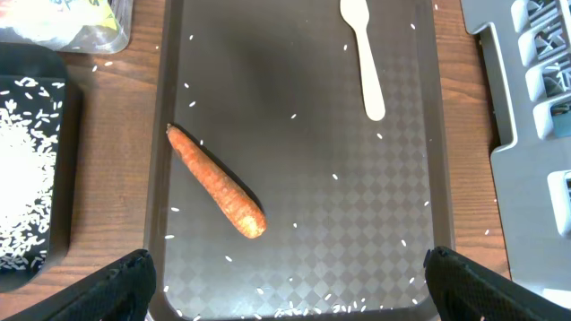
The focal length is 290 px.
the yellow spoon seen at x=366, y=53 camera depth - 0.324 m.
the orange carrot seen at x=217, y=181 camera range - 0.255 m.
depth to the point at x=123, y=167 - 0.269 m.
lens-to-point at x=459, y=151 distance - 0.338 m.
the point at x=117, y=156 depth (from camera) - 0.269 m.
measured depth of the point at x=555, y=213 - 0.279 m.
